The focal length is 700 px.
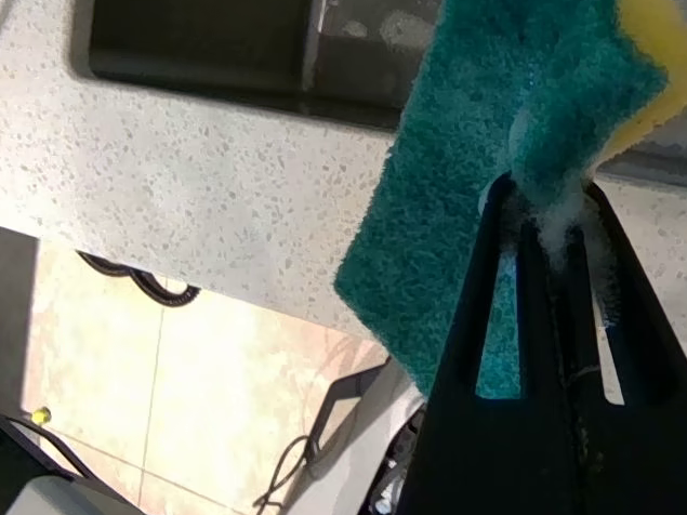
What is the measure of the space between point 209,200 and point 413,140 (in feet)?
0.900

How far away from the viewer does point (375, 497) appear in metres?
1.060

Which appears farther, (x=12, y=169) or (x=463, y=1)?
(x=12, y=169)

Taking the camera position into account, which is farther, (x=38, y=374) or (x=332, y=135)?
(x=38, y=374)

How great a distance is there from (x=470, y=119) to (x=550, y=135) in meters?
0.025

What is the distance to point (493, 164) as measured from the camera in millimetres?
120

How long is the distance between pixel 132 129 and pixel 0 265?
1573mm

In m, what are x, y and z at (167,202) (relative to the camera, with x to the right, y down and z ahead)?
(-0.092, -0.030, 0.403)

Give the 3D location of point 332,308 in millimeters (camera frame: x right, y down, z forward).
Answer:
(-4, 25, 355)

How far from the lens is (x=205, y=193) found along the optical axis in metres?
0.388

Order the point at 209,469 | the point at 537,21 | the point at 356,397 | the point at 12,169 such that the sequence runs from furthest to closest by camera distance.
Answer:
the point at 209,469
the point at 356,397
the point at 12,169
the point at 537,21

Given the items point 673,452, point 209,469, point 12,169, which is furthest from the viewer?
point 209,469

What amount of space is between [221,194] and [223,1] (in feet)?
0.614

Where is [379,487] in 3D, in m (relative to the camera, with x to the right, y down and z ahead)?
(0.057, 0.337, 1.056)

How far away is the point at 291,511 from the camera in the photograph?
3.789ft

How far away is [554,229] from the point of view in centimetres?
10.0

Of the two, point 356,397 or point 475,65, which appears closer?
point 475,65

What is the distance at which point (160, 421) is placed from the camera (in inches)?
62.21

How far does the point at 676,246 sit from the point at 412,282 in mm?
173

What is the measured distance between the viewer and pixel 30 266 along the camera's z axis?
176.9 cm

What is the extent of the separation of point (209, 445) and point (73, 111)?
1177mm

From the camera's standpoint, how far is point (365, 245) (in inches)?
5.74

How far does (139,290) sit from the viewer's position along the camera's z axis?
1.590 m
